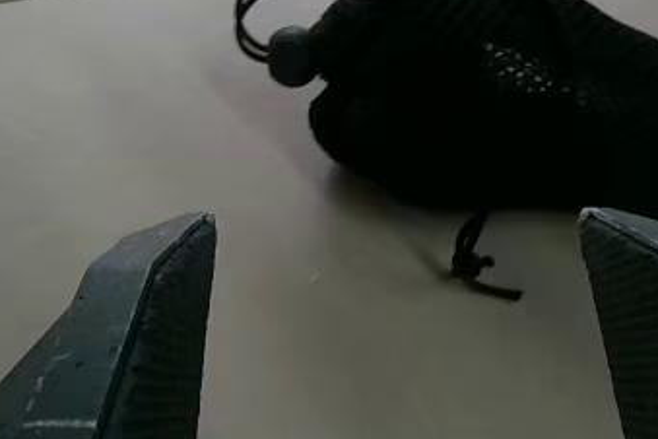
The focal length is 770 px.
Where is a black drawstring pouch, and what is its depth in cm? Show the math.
Pixel: (486, 92)
Opposite edges: (399, 197), (585, 1)
Size in pixels = sqrt((585 - 399)^2 + (197 - 1)^2) = 270 px
Real size ≈ 7.5 cm
Distance = focal length * real size / size in pixels = 770 * 7.5 / 270 = 21.4 cm
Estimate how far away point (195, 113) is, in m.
0.22
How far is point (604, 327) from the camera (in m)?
0.10
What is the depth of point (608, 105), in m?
0.21
